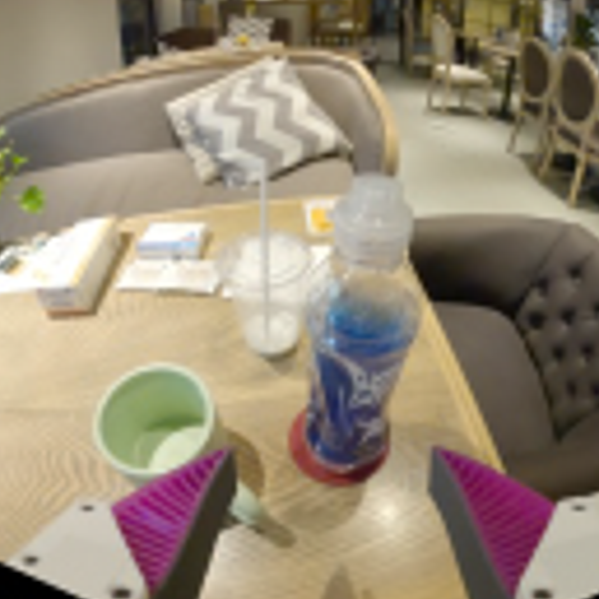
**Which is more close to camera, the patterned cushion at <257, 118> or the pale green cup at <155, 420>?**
It's the pale green cup.

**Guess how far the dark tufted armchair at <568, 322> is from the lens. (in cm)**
Estimated at 65.6 cm.

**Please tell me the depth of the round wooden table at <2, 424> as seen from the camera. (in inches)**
It's about 13.9 in away.

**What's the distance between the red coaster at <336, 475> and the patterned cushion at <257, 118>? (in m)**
1.128 m

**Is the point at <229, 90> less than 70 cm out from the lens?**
No

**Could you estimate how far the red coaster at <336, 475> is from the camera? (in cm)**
Depth: 31.7 cm.

